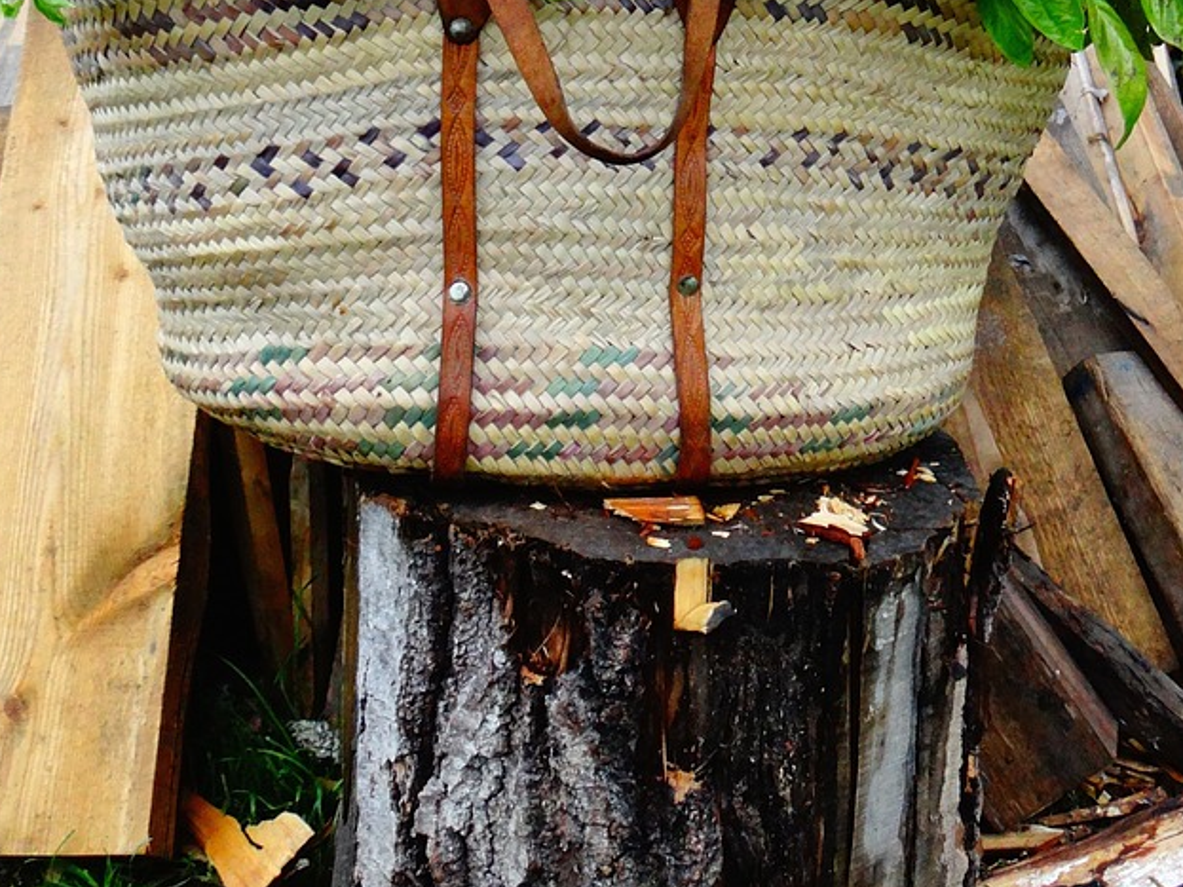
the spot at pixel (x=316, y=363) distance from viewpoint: 35.5 inches
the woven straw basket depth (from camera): 34.9 inches
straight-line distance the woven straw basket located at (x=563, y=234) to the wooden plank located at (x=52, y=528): 19.5 inches
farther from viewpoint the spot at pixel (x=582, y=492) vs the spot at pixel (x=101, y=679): the spot at pixel (x=101, y=679)
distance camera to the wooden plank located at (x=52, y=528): 46.7 inches
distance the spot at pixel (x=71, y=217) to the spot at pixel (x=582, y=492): 20.8 inches
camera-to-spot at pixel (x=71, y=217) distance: 51.1 inches
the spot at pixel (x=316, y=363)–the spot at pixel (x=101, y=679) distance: 14.6 inches
